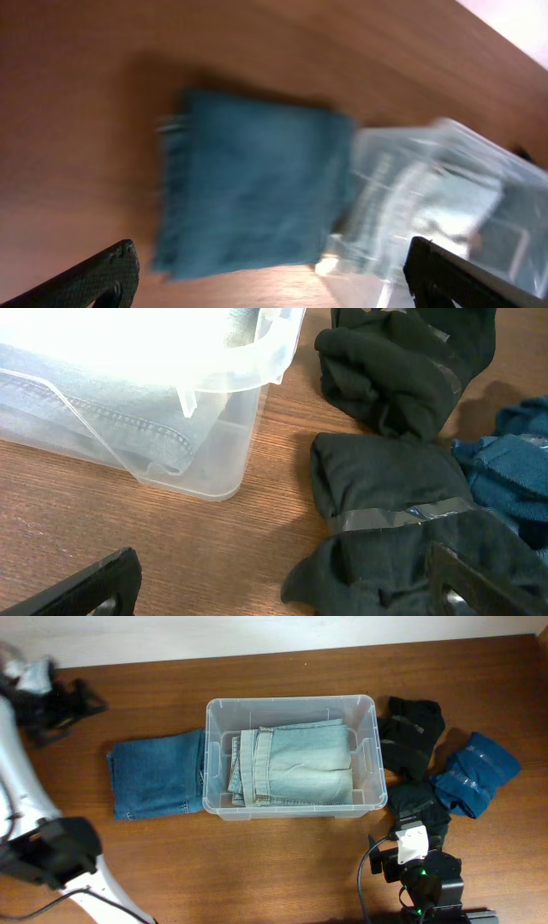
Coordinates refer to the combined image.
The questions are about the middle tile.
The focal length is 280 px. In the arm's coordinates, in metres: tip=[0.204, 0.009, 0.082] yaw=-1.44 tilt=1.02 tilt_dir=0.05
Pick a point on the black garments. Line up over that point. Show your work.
Black garments: pixel (389, 475)
Spot straight below the gripper: (251, 599)
Offset right in the picture ≈ 0.089 m
Offset up in the picture ≈ 0.075 m
Picture right, in the arm's axes = (cos(yaw), sin(yaw)) = (cos(-1.44), sin(-1.44)) = (0.130, -0.991)
Picture up, in the arm's axes = (-sin(yaw), cos(yaw)) = (0.991, 0.130)
Move = offset right × picture right + offset up × picture up = 0.089 × (0.130, -0.991) + 0.075 × (0.991, 0.130) = (0.086, -0.078) m
Goal = tip + move = (0.204, 0.009) + (0.086, -0.078) = (0.290, -0.069) m
Length of the move = √(0.086² + (-0.078)²) = 0.116 m
Already lined up (within 0.02 m)? 0.116 ≥ 0.02, so no
